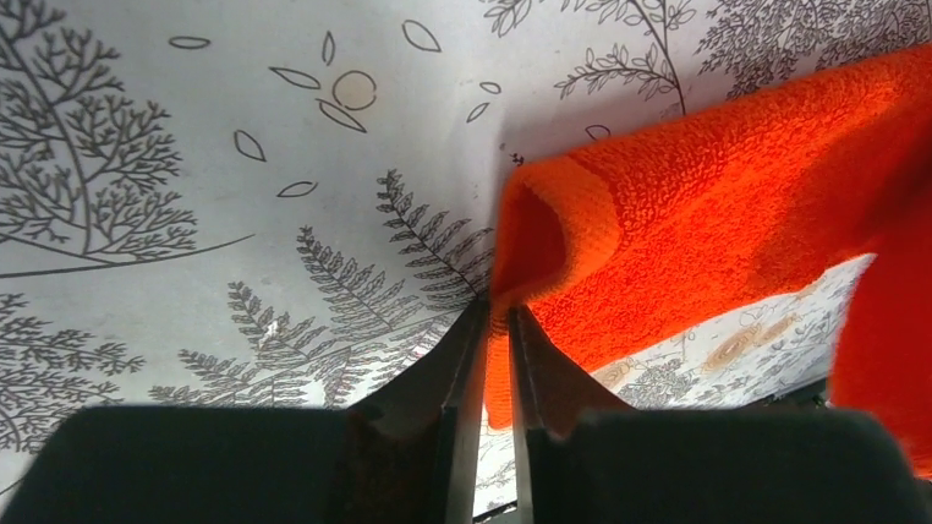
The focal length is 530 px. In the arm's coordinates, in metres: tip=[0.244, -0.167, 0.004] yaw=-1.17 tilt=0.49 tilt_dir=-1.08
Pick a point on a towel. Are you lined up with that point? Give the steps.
Towel: at (832, 170)
Where the gripper would land: (491, 302)
Gap right in the picture ≈ 0.118 m
Gap up in the picture ≈ 0.013 m
Picture right, in the arm's axes = (cos(yaw), sin(yaw)) = (cos(-1.17), sin(-1.17)) = (0.390, -0.921)
Picture up, in the arm's axes = (-sin(yaw), cos(yaw)) = (0.921, 0.390)
Move = gap right * picture right + gap up * picture up = 0.118 * (0.390, -0.921) + 0.013 * (0.921, 0.390) = (0.058, -0.104) m
New position = tip + move = (0.244, -0.167) + (0.058, -0.104) = (0.302, -0.271) m
Distance to move = sqrt(0.058^2 + (-0.104)^2) = 0.119 m
Lined up (within 0.02 m)? 0.119 >= 0.02, so no
